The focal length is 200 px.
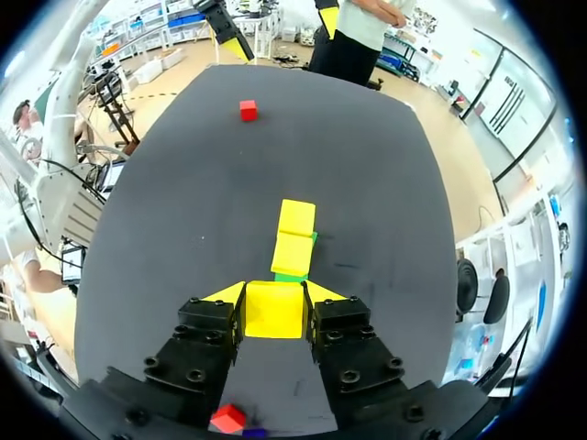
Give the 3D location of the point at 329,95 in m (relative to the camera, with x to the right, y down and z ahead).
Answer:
(0.123, -0.295, 0.410)

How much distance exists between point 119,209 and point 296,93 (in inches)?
17.68

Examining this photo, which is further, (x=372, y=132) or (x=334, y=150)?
(x=372, y=132)

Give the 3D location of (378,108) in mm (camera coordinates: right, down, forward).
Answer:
(260, -280, 415)

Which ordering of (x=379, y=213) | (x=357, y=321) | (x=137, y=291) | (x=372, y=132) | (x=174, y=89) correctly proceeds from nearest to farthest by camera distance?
(x=357, y=321) < (x=137, y=291) < (x=379, y=213) < (x=372, y=132) < (x=174, y=89)

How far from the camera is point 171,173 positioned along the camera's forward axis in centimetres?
28.2

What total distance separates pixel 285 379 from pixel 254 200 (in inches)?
9.82

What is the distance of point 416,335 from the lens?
7.88 inches

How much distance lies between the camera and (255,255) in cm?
24.1

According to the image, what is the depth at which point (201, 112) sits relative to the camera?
350mm

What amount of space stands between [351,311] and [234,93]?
0.48m

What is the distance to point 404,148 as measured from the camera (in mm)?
357

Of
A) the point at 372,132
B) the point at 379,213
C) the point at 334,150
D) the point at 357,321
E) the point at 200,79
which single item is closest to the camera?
the point at 357,321

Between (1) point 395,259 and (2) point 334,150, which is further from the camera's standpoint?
(2) point 334,150

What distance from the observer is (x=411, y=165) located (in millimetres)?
338

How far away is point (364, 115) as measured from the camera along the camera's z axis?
0.39 metres

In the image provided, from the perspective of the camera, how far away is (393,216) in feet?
0.93

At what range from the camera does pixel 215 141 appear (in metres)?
0.32

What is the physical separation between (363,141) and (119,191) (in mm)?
480

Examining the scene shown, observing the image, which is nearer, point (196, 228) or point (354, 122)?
point (196, 228)

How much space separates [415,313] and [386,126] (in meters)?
0.41

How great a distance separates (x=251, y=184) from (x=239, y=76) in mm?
368

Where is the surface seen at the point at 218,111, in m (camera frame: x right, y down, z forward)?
(-0.130, -0.215, 0.353)
